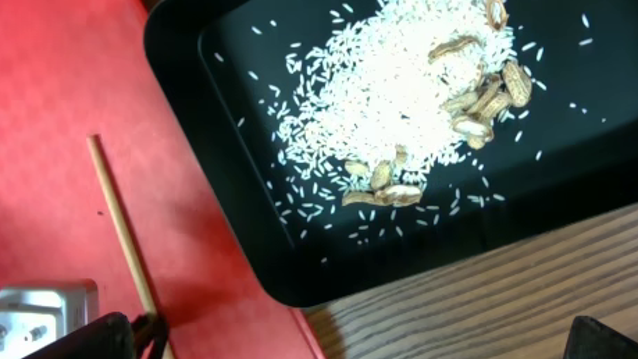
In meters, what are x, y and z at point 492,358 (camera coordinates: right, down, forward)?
(0.112, 0.115, 0.284)

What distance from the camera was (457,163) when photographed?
0.838 feet

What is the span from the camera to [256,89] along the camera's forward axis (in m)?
0.277

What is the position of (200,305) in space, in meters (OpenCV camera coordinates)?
(-0.084, 0.090, 0.331)

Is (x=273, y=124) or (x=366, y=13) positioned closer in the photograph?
(x=366, y=13)

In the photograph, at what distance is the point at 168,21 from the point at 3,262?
0.257 metres

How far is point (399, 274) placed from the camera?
0.251m

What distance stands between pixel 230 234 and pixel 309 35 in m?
0.141

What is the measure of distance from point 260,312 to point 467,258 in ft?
0.507

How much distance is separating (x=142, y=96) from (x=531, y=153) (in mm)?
243

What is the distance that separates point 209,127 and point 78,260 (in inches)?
6.61

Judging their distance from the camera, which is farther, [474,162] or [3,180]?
[3,180]

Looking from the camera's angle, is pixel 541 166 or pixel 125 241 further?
pixel 125 241

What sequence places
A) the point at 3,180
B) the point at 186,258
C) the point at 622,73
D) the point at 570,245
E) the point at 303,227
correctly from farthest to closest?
the point at 3,180
the point at 186,258
the point at 303,227
the point at 570,245
the point at 622,73

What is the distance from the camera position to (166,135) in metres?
0.302

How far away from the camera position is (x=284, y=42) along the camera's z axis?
264 mm

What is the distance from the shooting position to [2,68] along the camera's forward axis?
1.062 feet

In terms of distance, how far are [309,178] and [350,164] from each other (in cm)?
2.9

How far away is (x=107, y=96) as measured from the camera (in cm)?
30.7

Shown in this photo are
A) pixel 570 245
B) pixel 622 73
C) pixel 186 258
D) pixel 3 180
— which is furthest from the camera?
pixel 3 180

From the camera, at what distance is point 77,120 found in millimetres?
318

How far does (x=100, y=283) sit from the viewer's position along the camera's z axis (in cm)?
35.0

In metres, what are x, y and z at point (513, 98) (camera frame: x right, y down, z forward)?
(0.105, -0.044, 0.235)
